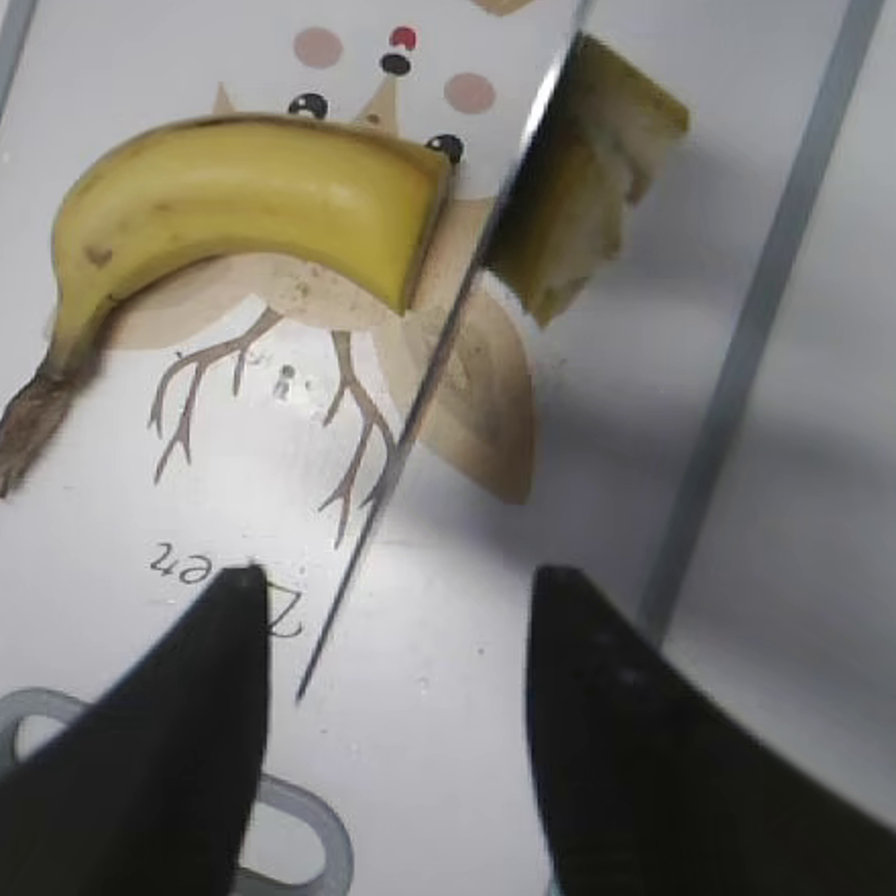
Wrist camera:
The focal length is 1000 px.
How far is it, along the gripper's heading, from the fingertips to the blade @ (438, 361) in inches? Use a full sentence. Depth-wise, along the approach, the blade @ (438, 361) lies in front of the fingers by 5.8 inches.
What distance along the pointing axis separates the jaws from the banana @ (347, 198) in inches? Use a full sentence. The approach-axis offset between the TCP and the banana @ (347, 198) is 5.3 inches.
lateral delta fingertips to the banana @ (347, 198)
I need it in inches. Use a full sentence. Lining my fingers up with the banana @ (347, 198) takes a sideways move of 0.4 inches left.
In the wrist cam view, is the banana @ (347, 198) up or down from where the gripper points, and by how much in inches? Use a full sentence. Viewed through the wrist-mounted camera, the banana @ (347, 198) is displaced vertically from the gripper's boresight by 1.1 inches up.
